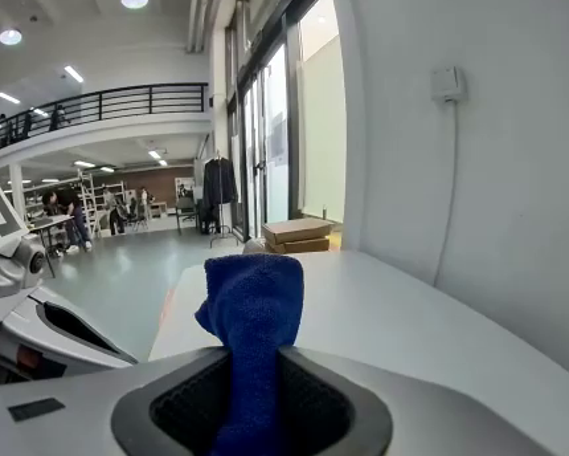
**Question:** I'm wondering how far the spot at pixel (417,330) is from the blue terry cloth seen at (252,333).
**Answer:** Roughly 13.0 inches.

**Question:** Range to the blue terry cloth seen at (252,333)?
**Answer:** Roughly 3.6 inches.

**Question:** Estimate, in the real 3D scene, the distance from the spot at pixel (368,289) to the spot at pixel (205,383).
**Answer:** Roughly 17.1 inches.

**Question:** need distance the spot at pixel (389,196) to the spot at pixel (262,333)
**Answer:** Roughly 24.8 inches.

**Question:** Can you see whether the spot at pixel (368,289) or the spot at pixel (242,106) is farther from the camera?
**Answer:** The spot at pixel (242,106).

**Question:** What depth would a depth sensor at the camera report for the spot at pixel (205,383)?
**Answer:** Roughly 2.6 inches.

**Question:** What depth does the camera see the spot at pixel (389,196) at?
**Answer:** Roughly 23.7 inches.

